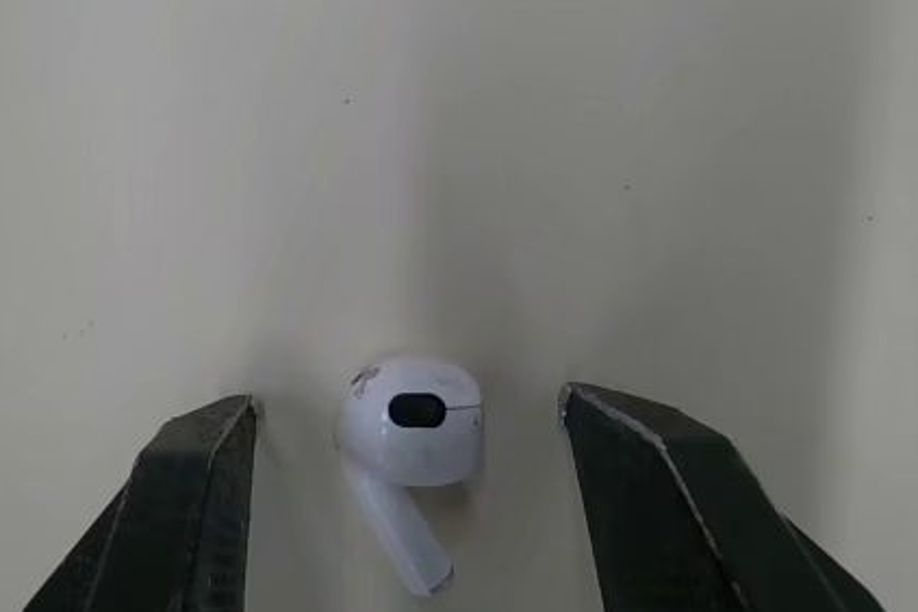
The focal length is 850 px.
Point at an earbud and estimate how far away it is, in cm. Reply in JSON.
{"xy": [411, 417], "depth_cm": 9.8}
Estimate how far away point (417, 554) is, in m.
0.102
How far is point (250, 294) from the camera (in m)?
0.101
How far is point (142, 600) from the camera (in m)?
0.065
